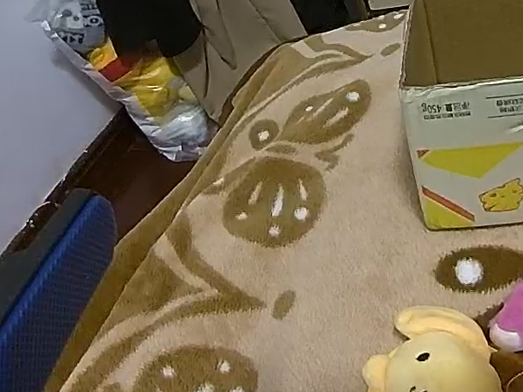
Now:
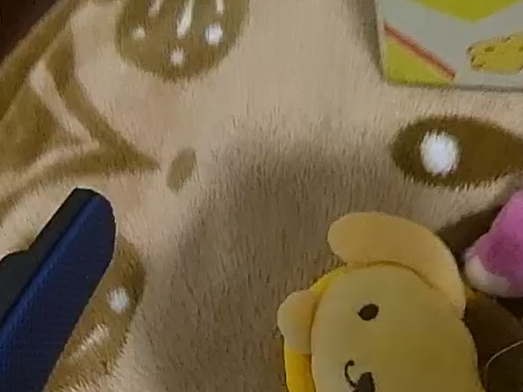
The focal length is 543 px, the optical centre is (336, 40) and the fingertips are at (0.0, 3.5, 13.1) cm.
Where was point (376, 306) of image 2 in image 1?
[428, 353]
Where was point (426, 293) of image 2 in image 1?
[463, 344]
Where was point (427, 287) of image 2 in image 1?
[463, 341]
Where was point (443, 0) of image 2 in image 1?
[457, 165]
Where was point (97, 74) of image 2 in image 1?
[211, 245]
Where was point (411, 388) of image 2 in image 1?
out of view
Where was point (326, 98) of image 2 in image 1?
[387, 245]
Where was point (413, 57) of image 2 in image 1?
[444, 209]
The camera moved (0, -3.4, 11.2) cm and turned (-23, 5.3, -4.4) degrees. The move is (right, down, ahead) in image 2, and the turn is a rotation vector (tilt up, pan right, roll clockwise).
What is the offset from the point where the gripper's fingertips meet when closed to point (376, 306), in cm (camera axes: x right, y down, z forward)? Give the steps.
In image 1: (428, 353)
Lens distortion: too large to triangulate
Depth by eye ≈ 15.8 cm
Right of the camera ≈ 1.3 cm
Down from the camera ≈ 8.5 cm
Offset = (right, down, depth) − fingertips = (1.3, 8.5, 15.8) − (0.0, 3.5, 13.1) = (1.3, 5.0, 2.7) cm
Would closing now pinch that exact spot? no
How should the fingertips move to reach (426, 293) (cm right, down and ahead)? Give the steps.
In image 1: (463, 344)
Lens distortion: too large to triangulate
Depth by eye ≈ 16.1 cm
Right of the camera ≈ 2.9 cm
Down from the camera ≈ 8.2 cm
Offset = (right, down, depth) − fingertips = (2.9, 8.2, 16.1) − (0.0, 3.5, 13.1) = (2.9, 4.7, 3.0) cm
Would closing now pinch that exact spot? no
